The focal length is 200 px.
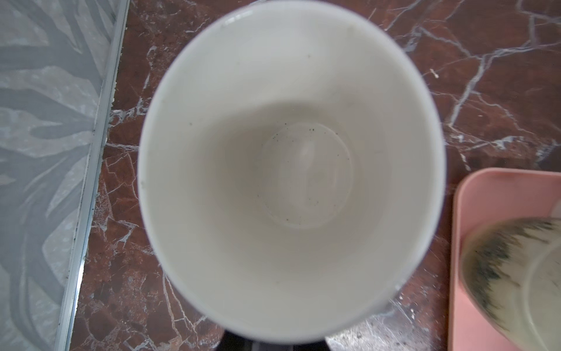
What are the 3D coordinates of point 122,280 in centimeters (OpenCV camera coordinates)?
(-19.8, 12.4, 24.7)

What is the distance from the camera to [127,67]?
26.5cm

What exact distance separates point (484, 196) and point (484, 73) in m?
0.124

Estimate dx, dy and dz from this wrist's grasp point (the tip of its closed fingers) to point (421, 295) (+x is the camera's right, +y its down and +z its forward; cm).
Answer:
(15.0, 6.8, 11.3)

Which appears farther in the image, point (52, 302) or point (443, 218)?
point (52, 302)

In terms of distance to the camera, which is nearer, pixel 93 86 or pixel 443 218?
pixel 443 218

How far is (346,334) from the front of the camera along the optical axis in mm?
213

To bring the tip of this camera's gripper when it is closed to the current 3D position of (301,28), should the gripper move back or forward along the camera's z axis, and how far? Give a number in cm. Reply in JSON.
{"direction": "back", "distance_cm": 3.5}

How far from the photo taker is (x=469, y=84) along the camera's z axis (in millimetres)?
215

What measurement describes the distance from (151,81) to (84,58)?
140mm

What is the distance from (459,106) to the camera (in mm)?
215

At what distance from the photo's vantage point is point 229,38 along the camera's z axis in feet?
0.199

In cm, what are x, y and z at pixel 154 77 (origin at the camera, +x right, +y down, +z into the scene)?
(-16.5, -12.0, 26.0)

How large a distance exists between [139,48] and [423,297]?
44.5 cm

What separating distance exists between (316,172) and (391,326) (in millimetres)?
198

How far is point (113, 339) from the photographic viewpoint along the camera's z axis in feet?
0.799

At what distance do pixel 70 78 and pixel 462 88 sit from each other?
1.670 ft

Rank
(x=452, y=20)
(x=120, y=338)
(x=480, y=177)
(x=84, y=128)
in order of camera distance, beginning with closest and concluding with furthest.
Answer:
(x=480, y=177) → (x=452, y=20) → (x=120, y=338) → (x=84, y=128)

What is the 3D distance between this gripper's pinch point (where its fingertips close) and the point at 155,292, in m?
0.227

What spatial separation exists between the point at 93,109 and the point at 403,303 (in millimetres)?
498

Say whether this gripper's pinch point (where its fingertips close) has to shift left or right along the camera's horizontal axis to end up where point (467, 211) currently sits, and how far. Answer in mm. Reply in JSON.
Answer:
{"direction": "right", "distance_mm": 196}

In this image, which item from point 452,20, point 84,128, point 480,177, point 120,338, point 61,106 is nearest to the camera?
point 480,177

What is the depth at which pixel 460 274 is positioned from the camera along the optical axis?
191mm

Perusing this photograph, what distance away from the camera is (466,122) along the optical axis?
0.699 ft

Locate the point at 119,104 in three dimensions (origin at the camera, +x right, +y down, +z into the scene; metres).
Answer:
(-0.214, -0.088, 0.263)

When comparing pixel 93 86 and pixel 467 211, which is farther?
pixel 93 86

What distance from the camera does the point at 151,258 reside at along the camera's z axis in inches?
9.63
